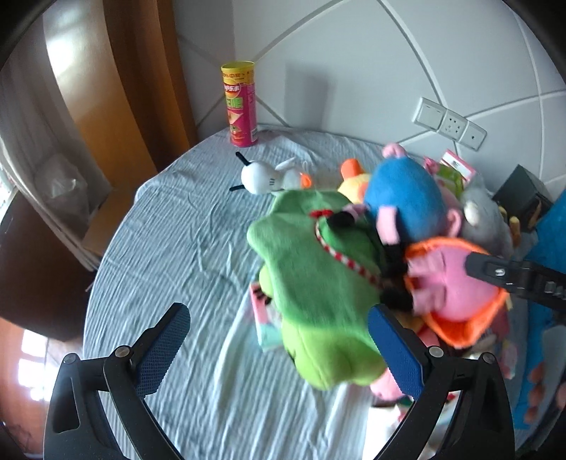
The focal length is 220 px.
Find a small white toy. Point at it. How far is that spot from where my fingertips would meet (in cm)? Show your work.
Where the fingertips would meet: pixel (279, 297), depth ≈ 13.1 cm
Small white toy: pixel (260, 178), depth ≈ 37.5 cm
Ahead = object depth - fingertip depth = 37.5 - 13.1 = 24.4 cm
Right of the fingertips ≈ -3.4 cm
Down from the fingertips ≈ -14.6 cm
Total distance = sqrt(ahead^2 + right^2 + down^2) = sqrt(24.4^2 + (-3.4)^2 + (-14.6)^2) = 28.6 cm
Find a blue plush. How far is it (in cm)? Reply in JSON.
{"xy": [399, 182], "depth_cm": 19.2}
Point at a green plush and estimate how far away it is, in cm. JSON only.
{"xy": [323, 300], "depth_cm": 15.4}
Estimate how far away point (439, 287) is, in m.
0.15
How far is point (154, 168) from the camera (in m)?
0.57
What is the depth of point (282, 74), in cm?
43.1
